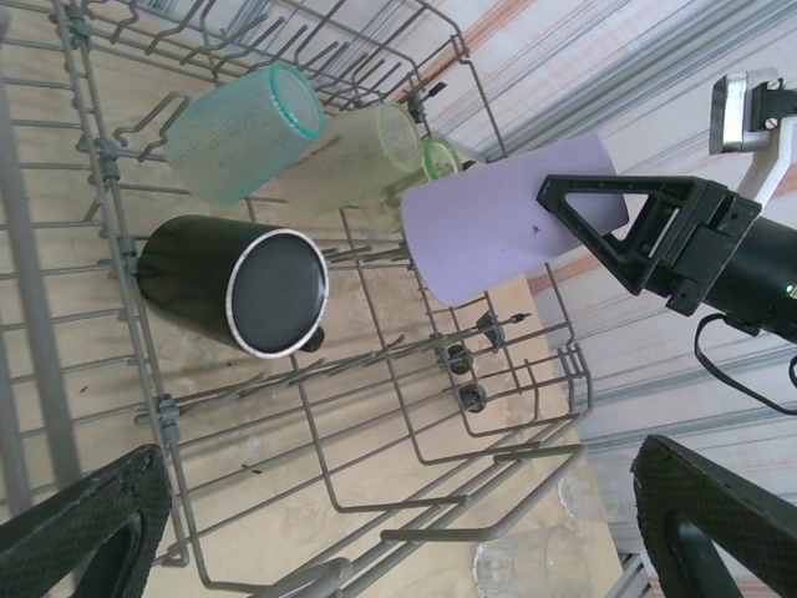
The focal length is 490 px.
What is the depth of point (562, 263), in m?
0.875
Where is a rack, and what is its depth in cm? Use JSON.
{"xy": [97, 202], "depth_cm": 31.8}
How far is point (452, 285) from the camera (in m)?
0.321
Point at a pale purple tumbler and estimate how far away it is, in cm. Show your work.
Location: (480, 231)
Edge pixels: (496, 162), (532, 271)
Span in pixels = √((532 − 496)² + (271 − 162)²) = 115 px
True span ≈ 7.3 cm
Distance = focal length × true span / span in pixels = 490 × 7.3 / 115 = 31.1 cm
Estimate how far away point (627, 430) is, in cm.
79.5
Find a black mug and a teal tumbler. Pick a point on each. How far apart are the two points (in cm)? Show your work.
Black mug: pixel (242, 283), depth ≈ 26.8 cm
Teal tumbler: pixel (244, 131), depth ≈ 32.0 cm
Gap in the image plane ≈ 10.3 cm
Depth gap = 32.0 − 26.8 = 5.2 cm
Straight-line distance = √(gap in the image plane² + depth gap²) = √(10.3² + 5.2²) = 11.5 cm
